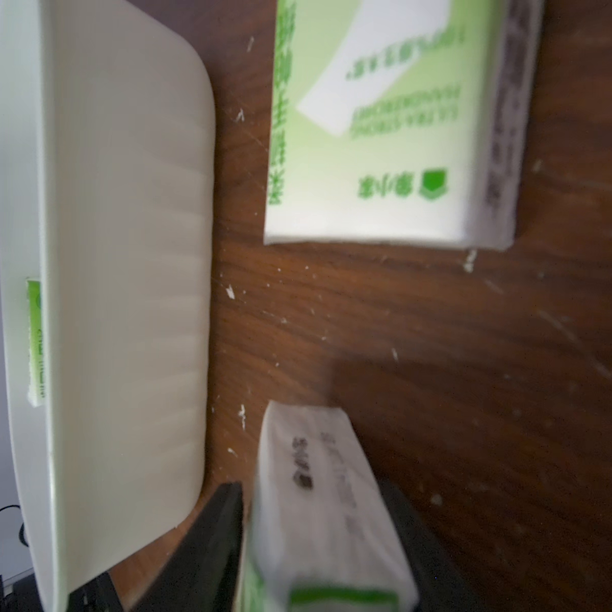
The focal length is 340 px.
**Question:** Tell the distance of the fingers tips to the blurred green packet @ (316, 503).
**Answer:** Close to 2.8 cm.

